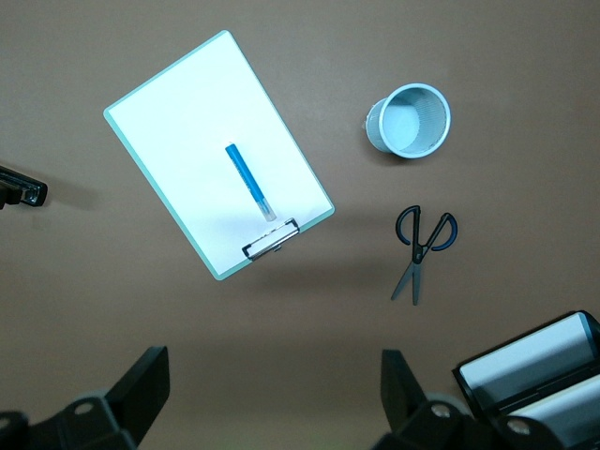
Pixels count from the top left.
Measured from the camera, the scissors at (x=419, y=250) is 57.8 cm away.
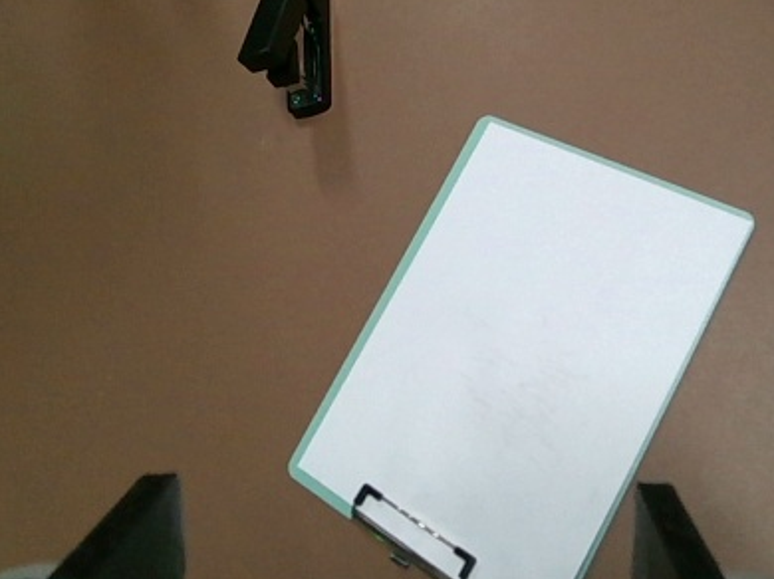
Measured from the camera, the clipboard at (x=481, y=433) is 51.9 cm away.
